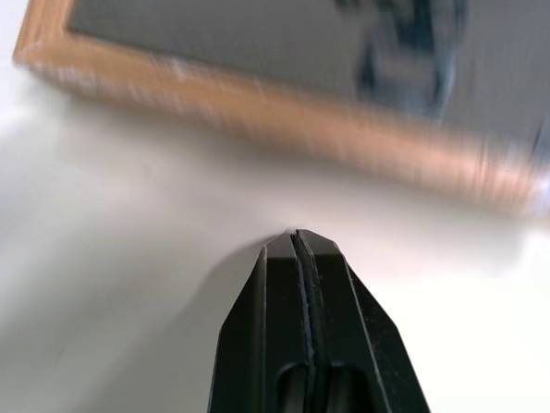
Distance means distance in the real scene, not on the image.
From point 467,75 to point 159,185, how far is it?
0.086 metres

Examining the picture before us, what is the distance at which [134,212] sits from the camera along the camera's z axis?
10.6cm

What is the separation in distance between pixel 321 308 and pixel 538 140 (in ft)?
0.204

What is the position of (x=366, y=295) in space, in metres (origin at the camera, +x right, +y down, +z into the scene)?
(0.017, 0.017, 0.069)

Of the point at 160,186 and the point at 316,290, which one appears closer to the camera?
the point at 316,290

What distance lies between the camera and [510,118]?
0.271 ft

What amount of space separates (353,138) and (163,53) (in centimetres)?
5.8

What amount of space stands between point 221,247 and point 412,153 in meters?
0.056

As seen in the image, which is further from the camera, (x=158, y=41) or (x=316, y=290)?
(x=158, y=41)

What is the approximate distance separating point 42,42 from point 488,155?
0.123 meters

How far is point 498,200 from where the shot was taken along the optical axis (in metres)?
0.084

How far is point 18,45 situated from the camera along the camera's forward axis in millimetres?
109

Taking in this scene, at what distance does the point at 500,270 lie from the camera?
0.329 feet

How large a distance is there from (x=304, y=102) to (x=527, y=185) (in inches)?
2.11

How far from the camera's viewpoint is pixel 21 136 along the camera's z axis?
11.2 cm

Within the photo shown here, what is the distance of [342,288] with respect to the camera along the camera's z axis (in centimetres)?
6.8

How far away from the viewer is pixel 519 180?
0.262 ft

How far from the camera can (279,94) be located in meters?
0.092

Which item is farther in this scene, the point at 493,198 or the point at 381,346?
the point at 493,198

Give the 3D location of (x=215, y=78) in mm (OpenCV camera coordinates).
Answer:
(-15, -33, 92)

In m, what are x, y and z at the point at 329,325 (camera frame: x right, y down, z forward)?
(0.009, 0.020, 0.061)
